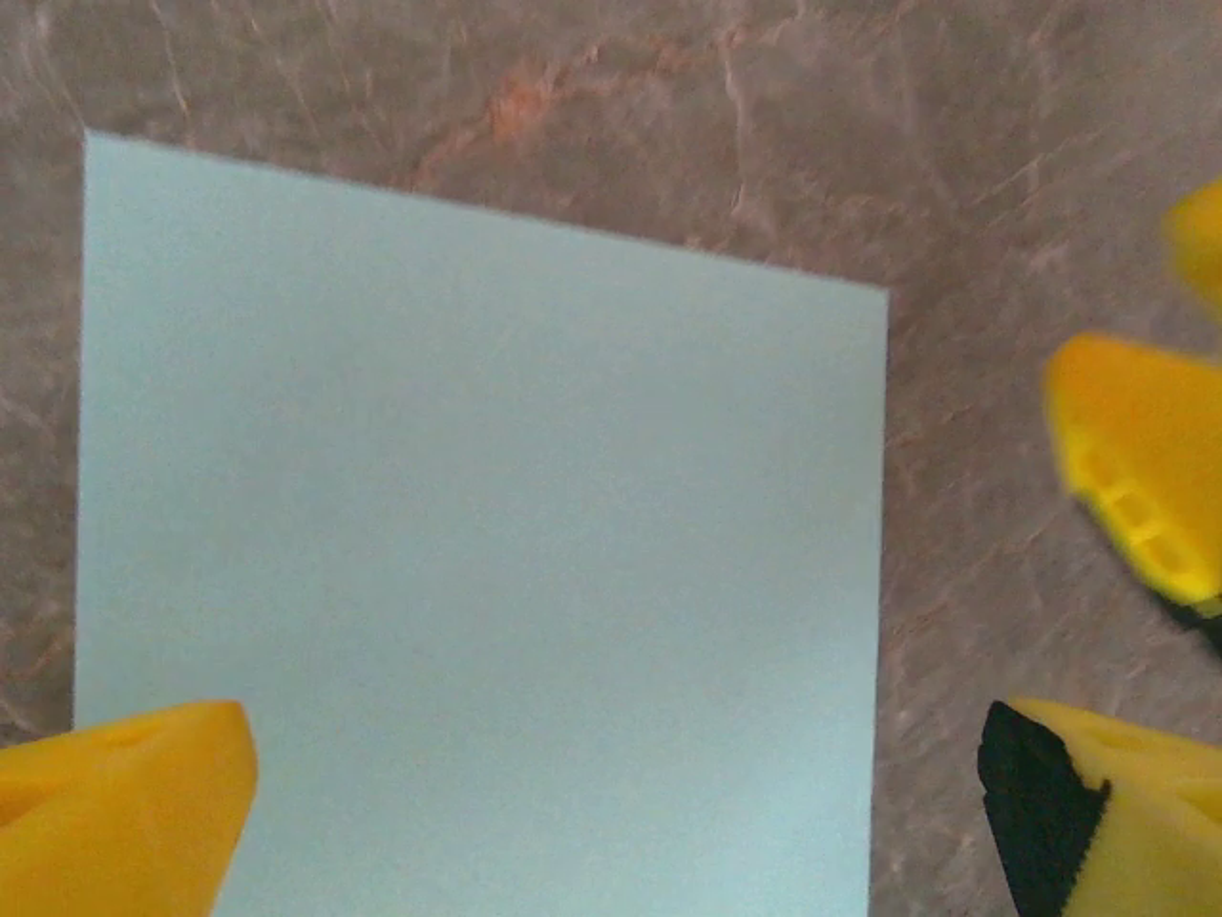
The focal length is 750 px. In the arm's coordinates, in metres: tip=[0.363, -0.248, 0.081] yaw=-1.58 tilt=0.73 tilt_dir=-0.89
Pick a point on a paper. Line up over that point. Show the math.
Paper: at (493, 497)
Going straight down, the gripper lands at: (422, 634)
Error right in the picture ≈ 0.015 m
Error up in the picture ≈ 0.026 m
Picture right, in the arm's axes = (cos(yaw), sin(yaw)) = (cos(-1.58), sin(-1.58)) = (-0.009, -1.000)
Picture up, in the arm's axes = (-sin(yaw), cos(yaw)) = (1.000, -0.009)
Move = error right × picture right + error up × picture up = 0.015 × (-0.009, -1.000) + 0.026 × (1.000, -0.009) = (0.026, -0.015) m
New position = tip + move = (0.363, -0.248) + (0.026, -0.015) = (0.389, -0.263) m
Distance to move = √(0.026² + (-0.015)²) = 0.030 m
Lined up already (within 0.02 m)? 0.030 ≥ 0.02, so no
